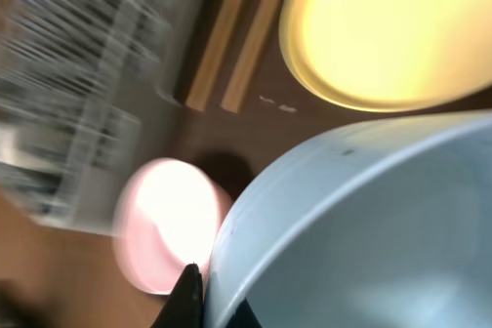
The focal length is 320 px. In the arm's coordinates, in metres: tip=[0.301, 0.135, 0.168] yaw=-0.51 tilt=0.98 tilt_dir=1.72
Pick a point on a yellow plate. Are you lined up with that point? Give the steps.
Yellow plate: pixel (387, 55)
Going straight down, the gripper lands at: (273, 285)
Gap right in the image ≈ 0.033 m
Gap up in the image ≈ 0.164 m
Image right, in the arm's axes = (cos(yaw), sin(yaw)) = (cos(-0.51), sin(-0.51)) = (0.873, -0.488)
Image up, in the arm's axes = (-sin(yaw), cos(yaw)) = (0.488, 0.873)
Move = gap right × image right + gap up × image up = 0.033 × (0.873, -0.488) + 0.164 × (0.488, 0.873) = (0.109, 0.127) m
Goal = tip + move = (0.301, 0.135) + (0.109, 0.127) = (0.410, 0.262) m
Length of the move = √(0.109² + 0.127²) = 0.167 m
Lined up (within 0.02 m)? 0.167 ≥ 0.02, so no
